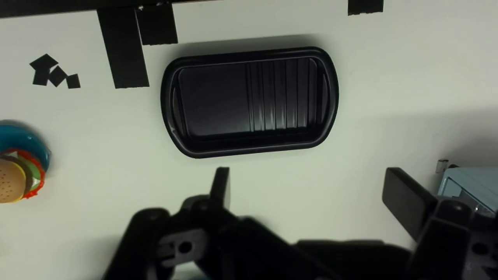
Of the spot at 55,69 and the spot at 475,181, the spot at 55,69 is lower.
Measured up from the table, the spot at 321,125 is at 1.8 cm.
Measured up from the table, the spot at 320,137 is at 2.5 cm.
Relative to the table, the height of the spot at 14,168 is 5.4 cm.
